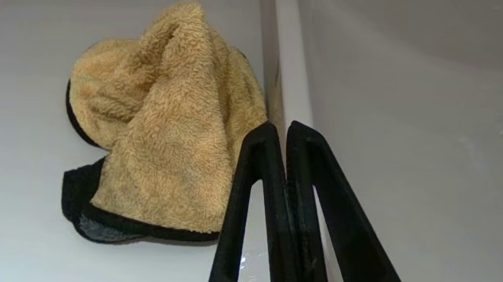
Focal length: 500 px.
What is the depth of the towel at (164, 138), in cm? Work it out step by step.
Real size ≈ 12.6 cm
Edge pixels: (160, 238), (170, 7)
Size in pixels = √((170 - 160)² + (238 - 7)²) = 231 px
Distance = focal length · real size / size in pixels = 500 · 12.6 / 231 = 27.3 cm
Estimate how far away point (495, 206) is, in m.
0.372
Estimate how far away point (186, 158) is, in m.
0.271
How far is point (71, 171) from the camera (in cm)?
32.3
